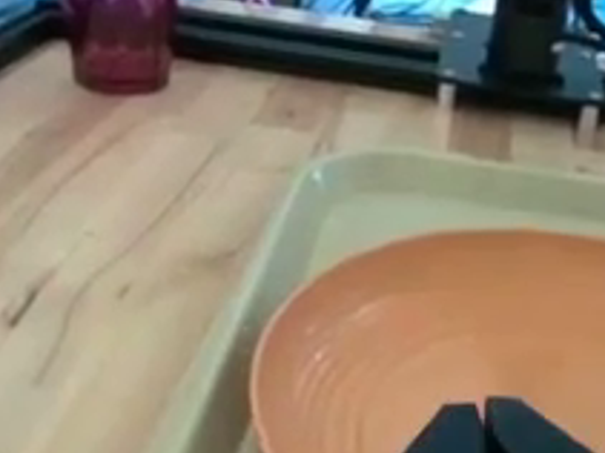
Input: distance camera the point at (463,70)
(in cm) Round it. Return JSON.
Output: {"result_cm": 69}
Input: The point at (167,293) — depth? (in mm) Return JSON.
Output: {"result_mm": 429}
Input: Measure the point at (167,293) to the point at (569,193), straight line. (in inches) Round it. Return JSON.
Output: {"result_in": 10}
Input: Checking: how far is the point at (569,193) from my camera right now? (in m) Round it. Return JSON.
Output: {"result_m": 0.53}
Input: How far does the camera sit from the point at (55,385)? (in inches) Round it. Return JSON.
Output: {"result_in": 14}
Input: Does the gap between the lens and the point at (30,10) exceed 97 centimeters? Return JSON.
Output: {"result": false}
